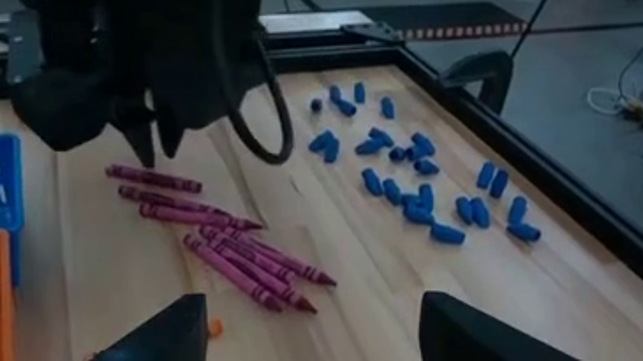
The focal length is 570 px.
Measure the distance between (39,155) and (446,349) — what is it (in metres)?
0.46

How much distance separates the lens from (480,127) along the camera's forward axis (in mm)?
574

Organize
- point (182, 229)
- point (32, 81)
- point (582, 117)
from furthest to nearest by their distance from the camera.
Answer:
point (582, 117), point (182, 229), point (32, 81)

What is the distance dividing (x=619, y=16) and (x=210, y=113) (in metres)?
3.91

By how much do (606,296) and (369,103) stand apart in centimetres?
29.6

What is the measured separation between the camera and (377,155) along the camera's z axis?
52.5 centimetres

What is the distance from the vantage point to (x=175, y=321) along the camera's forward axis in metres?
0.09

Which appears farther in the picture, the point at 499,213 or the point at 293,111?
the point at 293,111

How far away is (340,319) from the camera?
35.9 centimetres

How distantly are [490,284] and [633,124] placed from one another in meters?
2.45

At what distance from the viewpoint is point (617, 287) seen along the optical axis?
1.365ft

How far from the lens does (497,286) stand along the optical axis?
40.2 cm

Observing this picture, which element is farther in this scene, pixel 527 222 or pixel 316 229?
pixel 527 222

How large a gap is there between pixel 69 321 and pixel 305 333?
0.473 ft

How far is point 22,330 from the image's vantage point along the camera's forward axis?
0.32 m

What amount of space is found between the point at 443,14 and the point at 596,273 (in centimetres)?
318.6

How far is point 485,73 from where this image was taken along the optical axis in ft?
2.08

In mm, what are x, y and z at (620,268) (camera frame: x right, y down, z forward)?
(216, 65, 435)

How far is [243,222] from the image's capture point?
0.42 meters

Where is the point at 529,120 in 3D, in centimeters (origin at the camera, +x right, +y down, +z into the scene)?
(84.8, -24.3, 248.6)

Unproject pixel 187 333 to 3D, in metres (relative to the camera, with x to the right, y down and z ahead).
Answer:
(-0.020, 0.023, 0.083)

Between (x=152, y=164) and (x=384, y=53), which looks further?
(x=384, y=53)

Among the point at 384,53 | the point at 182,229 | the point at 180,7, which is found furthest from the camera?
the point at 384,53
